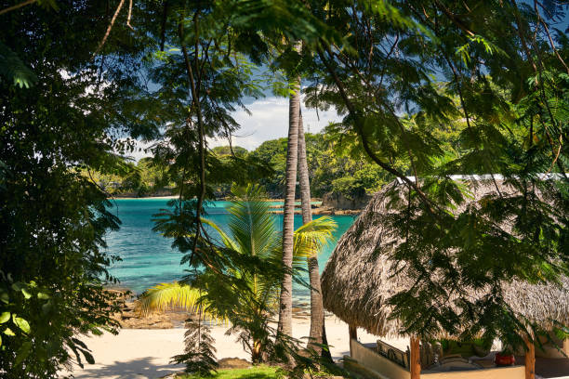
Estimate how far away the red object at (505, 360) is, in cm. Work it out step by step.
Endpoints: (494, 359), (515, 359)
Physical size ≈ 31.6 cm
Size in pixels = 515 − 494 = 21 px
Focal length ≈ 460 px
Depth = focal length × physical size ÷ size in pixels = 460 × 31.6 ÷ 21 = 692.2 cm
